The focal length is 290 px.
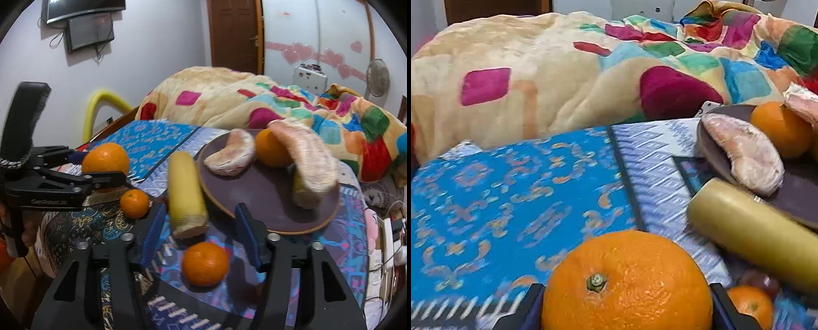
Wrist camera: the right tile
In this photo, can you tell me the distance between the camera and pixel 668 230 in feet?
0.591

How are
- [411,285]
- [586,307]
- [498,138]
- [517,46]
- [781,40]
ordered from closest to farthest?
1. [586,307]
2. [411,285]
3. [498,138]
4. [517,46]
5. [781,40]

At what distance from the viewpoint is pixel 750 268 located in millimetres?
151

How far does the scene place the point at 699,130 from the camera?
0.796 feet

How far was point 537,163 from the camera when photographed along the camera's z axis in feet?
0.777

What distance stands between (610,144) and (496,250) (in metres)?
0.138

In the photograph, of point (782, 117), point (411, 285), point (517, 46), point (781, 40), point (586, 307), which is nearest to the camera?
point (586, 307)

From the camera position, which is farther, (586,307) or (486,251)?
(486,251)

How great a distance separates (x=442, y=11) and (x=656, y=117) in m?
2.570

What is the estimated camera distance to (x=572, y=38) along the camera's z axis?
64.7 centimetres

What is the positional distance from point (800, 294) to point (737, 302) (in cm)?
6.4

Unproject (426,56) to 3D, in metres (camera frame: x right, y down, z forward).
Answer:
(-0.417, -0.265, 0.501)

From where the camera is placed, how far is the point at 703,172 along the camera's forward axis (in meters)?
0.226

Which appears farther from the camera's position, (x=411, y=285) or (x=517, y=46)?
(x=517, y=46)

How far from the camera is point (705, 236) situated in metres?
0.174

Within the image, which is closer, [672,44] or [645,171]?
[645,171]

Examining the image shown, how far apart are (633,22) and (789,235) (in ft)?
3.267

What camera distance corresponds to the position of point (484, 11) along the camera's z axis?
206.1cm

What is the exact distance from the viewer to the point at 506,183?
0.219 meters

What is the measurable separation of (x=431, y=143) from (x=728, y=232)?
508 millimetres

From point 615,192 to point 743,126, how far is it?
0.419ft

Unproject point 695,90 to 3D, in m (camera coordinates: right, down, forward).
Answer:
(0.127, -0.123, 0.433)

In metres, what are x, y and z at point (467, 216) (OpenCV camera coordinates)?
(-0.111, 0.034, 0.192)
